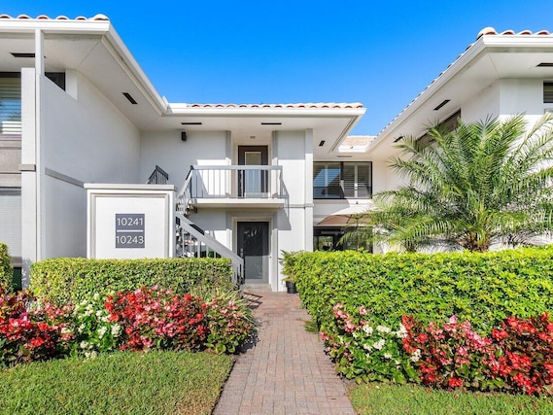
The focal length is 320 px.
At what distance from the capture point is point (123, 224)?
7489 millimetres

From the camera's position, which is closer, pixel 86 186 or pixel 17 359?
pixel 17 359

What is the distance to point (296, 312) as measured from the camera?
827 centimetres

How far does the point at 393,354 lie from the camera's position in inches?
165

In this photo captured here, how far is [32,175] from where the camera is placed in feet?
22.0

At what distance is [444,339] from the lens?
4.15m

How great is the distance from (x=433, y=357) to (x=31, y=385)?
500 centimetres

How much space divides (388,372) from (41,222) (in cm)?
723

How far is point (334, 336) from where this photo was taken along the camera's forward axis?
4843 mm

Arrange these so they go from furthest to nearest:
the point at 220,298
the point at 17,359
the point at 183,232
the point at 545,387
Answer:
the point at 183,232 > the point at 220,298 > the point at 17,359 > the point at 545,387

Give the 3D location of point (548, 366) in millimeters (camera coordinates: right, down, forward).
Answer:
(3341, 1956, 3793)

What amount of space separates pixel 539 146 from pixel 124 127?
37.6 feet

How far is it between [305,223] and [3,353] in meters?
8.61

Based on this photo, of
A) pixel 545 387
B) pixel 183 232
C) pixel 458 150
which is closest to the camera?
pixel 545 387

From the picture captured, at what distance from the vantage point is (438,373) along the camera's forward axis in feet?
13.3

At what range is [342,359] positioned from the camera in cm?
451

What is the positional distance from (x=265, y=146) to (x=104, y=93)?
6157mm

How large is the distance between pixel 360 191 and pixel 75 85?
40.5 ft

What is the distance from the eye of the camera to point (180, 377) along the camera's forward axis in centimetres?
418

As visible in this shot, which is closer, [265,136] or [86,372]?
[86,372]

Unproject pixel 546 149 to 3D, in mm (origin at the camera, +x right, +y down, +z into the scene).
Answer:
(6122, -1320, 7001)

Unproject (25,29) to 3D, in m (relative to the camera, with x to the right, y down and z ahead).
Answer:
(-5.31, -3.77, 6.82)

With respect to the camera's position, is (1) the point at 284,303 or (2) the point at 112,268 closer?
(2) the point at 112,268
